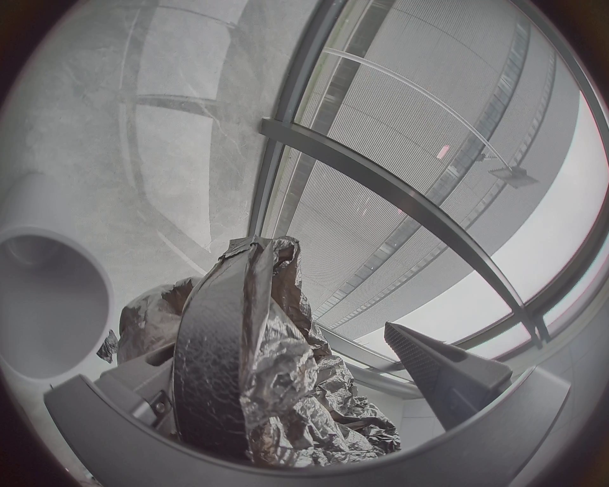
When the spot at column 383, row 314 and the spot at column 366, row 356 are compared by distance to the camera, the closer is the spot at column 383, row 314.
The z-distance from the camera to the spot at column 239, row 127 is 455 mm.
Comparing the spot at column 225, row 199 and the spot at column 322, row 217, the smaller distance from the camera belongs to the spot at column 225, row 199.
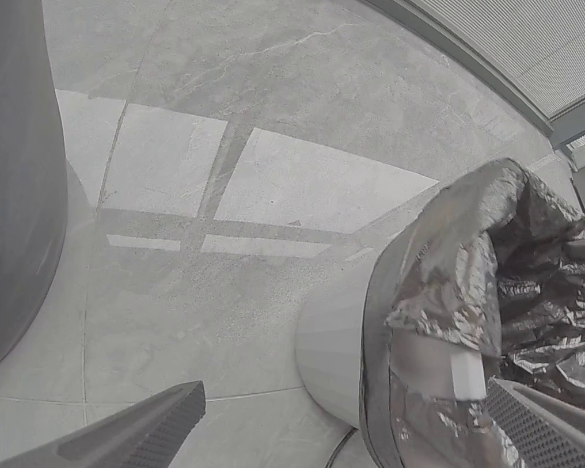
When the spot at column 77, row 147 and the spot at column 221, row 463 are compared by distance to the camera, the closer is the spot at column 221, row 463.
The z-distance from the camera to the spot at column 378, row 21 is 680 mm.
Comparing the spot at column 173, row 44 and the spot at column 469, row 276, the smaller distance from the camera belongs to the spot at column 469, row 276.
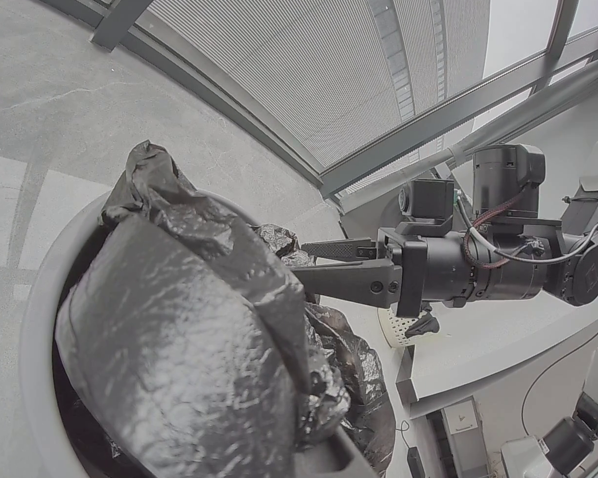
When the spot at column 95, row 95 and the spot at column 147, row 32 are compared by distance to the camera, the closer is the spot at column 95, row 95.
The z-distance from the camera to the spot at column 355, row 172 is 1567 mm.
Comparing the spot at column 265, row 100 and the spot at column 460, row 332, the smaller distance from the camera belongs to the spot at column 265, row 100.
